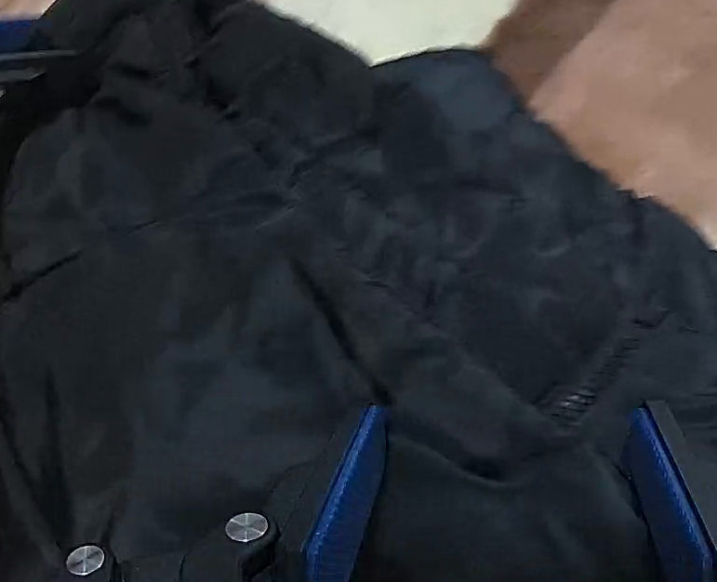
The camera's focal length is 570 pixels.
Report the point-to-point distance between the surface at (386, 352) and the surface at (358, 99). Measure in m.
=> 0.086 metres.
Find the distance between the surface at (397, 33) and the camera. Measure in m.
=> 0.317 metres.
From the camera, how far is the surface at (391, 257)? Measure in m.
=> 0.155 metres.
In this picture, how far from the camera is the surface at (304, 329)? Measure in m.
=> 0.146 metres.
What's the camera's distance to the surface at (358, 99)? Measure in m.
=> 0.178 metres.
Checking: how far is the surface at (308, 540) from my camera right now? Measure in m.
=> 0.077 metres.
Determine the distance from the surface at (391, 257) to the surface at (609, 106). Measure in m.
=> 0.179 metres.
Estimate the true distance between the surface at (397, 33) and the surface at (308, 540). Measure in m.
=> 0.305 metres.
